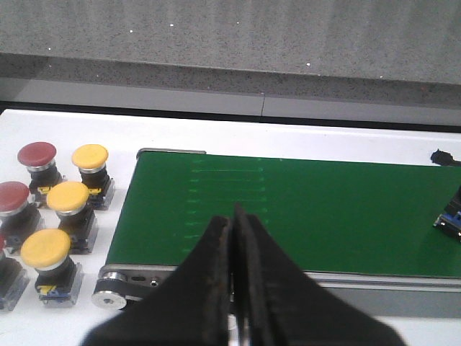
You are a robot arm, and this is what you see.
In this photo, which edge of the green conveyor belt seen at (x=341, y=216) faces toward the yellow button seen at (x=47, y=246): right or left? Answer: Left
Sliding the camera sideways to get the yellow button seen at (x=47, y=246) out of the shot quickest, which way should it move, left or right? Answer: Right
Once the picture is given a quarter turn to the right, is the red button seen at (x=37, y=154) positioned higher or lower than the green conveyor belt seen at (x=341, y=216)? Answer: Higher
